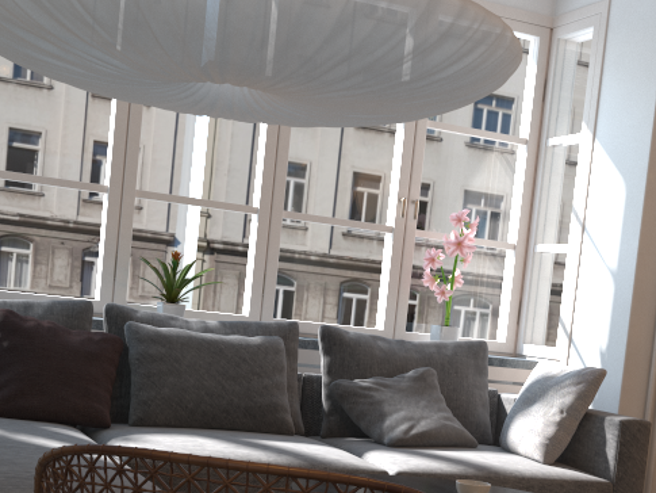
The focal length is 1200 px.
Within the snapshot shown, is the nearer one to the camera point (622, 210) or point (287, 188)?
point (622, 210)

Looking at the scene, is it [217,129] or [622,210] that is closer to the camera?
[622,210]

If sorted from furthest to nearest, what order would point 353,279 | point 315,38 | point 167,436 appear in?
point 353,279 → point 167,436 → point 315,38

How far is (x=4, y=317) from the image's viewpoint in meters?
4.52

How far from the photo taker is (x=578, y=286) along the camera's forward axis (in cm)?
566

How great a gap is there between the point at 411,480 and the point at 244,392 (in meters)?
1.34

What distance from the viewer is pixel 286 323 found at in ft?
16.7

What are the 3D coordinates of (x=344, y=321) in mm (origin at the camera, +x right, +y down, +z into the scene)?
(749, 3449, 55075)

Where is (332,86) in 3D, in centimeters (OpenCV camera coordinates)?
(1, -37, 285)

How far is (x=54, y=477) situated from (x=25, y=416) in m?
2.61

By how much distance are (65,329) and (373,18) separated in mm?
2431

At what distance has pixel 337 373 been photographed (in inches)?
198

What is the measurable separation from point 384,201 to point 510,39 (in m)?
52.7

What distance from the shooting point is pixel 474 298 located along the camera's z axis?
54574 mm

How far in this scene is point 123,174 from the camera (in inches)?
213

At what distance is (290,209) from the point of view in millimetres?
55918

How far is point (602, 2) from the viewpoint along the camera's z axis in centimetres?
579

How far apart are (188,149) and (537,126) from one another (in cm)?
5325

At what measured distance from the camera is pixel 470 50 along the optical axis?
2775mm

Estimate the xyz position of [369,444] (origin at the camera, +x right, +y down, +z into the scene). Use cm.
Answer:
(16, 78, 469)

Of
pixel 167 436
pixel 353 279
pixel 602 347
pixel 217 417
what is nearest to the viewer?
pixel 167 436

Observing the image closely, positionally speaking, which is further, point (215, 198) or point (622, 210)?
point (215, 198)

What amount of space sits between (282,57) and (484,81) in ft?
1.90
